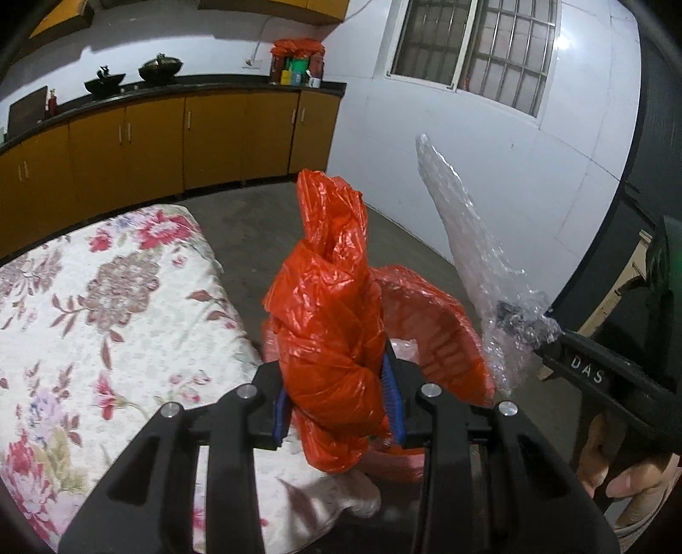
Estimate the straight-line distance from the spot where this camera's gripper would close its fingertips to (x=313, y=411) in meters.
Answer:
0.05

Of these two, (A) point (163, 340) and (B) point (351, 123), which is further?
(B) point (351, 123)

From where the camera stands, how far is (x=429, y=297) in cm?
37.5

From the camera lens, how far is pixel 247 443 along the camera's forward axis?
0.185 ft

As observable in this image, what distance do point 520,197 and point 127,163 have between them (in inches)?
84.74

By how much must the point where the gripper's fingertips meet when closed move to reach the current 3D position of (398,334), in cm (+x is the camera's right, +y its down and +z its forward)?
(9.9, 5.9, 29.1)

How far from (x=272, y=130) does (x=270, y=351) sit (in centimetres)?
175.1

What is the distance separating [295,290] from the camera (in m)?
0.09

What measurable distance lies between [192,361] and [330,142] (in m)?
2.07

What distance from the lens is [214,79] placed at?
1413mm

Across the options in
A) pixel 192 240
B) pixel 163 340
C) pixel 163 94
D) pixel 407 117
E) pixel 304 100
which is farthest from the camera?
pixel 304 100

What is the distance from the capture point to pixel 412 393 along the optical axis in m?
0.08

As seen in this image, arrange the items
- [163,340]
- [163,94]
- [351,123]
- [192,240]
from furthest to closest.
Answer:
[351,123]
[163,94]
[192,240]
[163,340]

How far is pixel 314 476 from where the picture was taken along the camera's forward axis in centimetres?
16.5

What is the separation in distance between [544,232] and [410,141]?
3.116 ft

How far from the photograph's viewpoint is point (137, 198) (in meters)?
1.21

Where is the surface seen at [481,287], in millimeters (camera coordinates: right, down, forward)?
(85, 6, 140)

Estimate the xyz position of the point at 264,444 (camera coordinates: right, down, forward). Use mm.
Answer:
(-21, 48, 62)

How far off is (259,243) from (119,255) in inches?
38.53

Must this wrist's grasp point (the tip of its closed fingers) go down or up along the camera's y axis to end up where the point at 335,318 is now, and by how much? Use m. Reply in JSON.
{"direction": "up", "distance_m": 0.022}

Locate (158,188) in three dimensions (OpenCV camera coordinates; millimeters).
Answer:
(-1129, -563, 1284)

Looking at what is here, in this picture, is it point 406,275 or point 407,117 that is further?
point 407,117

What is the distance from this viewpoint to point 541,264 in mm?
1034

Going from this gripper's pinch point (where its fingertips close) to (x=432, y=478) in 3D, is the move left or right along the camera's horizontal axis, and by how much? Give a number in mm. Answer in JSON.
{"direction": "right", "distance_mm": 21}

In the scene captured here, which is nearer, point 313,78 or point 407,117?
point 407,117

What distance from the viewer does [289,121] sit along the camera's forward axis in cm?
158.8

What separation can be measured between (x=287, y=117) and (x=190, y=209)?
2.988ft
